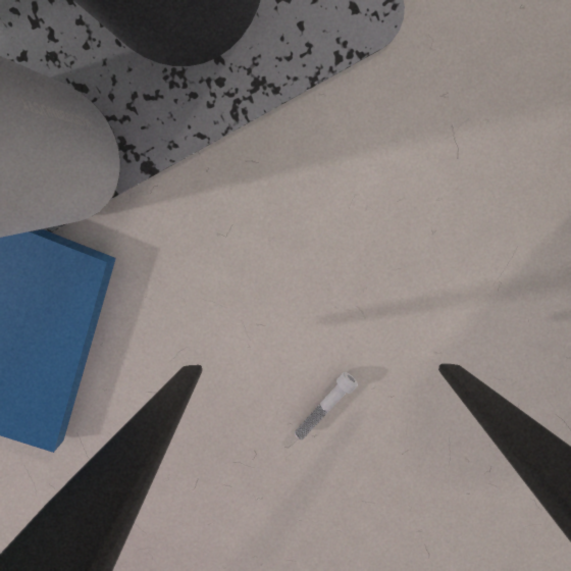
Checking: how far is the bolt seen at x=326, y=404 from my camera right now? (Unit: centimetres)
Its depth is about 16.8 cm.
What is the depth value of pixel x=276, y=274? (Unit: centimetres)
I'd say 15.5 cm.
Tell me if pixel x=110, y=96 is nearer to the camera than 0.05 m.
no
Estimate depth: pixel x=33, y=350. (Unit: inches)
Close to 6.1 in.
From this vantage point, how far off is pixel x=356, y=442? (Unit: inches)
Maybe 7.2 in.
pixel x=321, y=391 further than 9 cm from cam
yes
